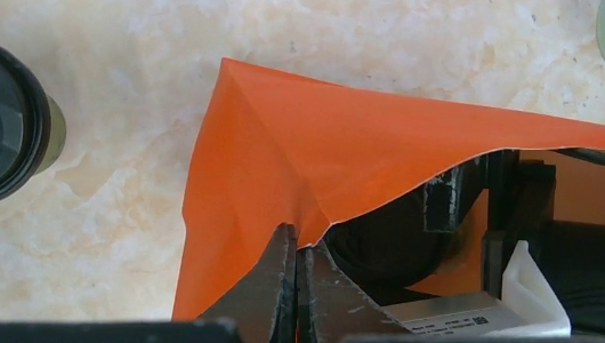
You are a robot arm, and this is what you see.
i need the depth for the point at (258, 320)
Report lengths in centimeters. Roughly is fine. Say it as you would aloud.
Eight centimetres.
i need the depth for the point at (444, 61)
Report lengths in centimeters. Roughly is fine. Say it as you would aloud.
Forty-three centimetres.
i need the depth for the point at (385, 141)
Report lengths in centimeters. Roughly is fine. Say it as you would aloud.
Sixteen centimetres.
i need the depth for the point at (567, 22)
Report lengths in centimeters. Roughly is fine. Say it as you would aloud.
Forty-five centimetres.
